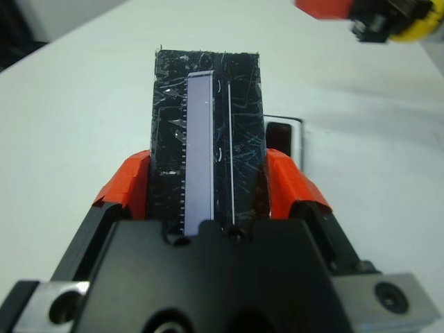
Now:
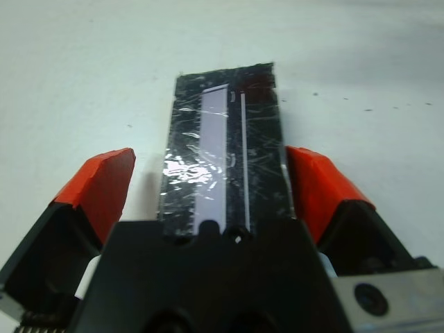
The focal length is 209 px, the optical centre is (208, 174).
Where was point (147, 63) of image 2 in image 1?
hidden
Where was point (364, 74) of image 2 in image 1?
[360, 128]
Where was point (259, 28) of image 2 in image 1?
[304, 97]
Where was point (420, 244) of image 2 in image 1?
[375, 205]
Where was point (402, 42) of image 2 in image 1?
[388, 116]
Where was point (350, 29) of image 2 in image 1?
[358, 105]
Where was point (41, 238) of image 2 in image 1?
on the gripper
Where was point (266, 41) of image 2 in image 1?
[307, 104]
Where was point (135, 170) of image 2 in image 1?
hidden
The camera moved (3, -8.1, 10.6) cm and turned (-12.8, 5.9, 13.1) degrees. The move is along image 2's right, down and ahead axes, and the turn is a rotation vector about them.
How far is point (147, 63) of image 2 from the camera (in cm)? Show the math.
In image 1: hidden, so can't triangulate
Depth ≈ 17.0 cm
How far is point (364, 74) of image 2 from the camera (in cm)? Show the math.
In image 1: (360, 128)
Lens distortion: small
With the camera's turn undone = (360, 128) rotated by (12.8, -5.9, -13.1) degrees = (322, 48)
Disparity in x = 322 - 364 = -42 px
Pixels from centre = 322 - 208 = 114 px
Depth = (focal length * move right - pixels from centre * move ahead) / disparity = (209 * 3 - 114 * 10.6) / (-42) = (627 - 1208.4) / (-42) = -581.4 / (-42) = 13.8 cm
